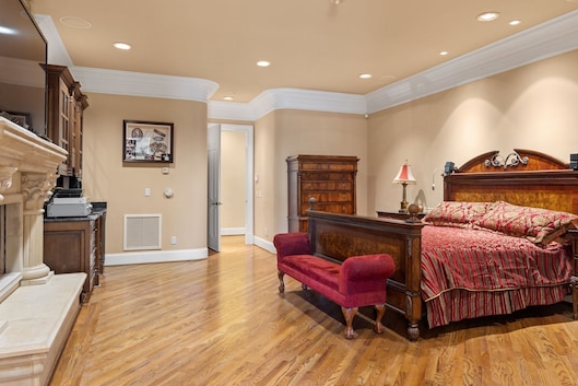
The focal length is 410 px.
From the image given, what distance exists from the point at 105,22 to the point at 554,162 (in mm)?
4642

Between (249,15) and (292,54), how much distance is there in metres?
1.15

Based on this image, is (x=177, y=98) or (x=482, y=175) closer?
(x=482, y=175)

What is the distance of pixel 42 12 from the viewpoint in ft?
12.5

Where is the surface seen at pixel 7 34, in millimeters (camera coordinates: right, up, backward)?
(-1639, 924, -2435)

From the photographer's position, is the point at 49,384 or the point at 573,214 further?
the point at 573,214

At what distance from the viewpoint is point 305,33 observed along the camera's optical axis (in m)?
4.24

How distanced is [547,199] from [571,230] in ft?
1.93

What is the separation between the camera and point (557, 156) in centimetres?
403

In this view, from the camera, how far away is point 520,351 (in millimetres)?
2805

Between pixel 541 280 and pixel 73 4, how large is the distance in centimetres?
472

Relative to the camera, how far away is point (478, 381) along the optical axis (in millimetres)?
2386

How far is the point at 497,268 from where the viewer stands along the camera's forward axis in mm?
3291

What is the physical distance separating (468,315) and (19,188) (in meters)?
3.62

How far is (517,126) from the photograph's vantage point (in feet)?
14.6

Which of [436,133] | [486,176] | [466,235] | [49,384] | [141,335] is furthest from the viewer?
[436,133]

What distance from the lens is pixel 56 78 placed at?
3.98 m

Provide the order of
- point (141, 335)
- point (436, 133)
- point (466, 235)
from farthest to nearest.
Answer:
point (436, 133) → point (466, 235) → point (141, 335)

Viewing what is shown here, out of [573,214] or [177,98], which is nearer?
[573,214]

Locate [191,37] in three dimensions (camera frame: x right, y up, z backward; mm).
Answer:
(-1031, 1651, -4378)

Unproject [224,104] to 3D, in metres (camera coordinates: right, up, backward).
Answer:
(-1.18, 1.64, -7.60)

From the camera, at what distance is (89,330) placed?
326cm

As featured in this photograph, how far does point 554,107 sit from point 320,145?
3616mm
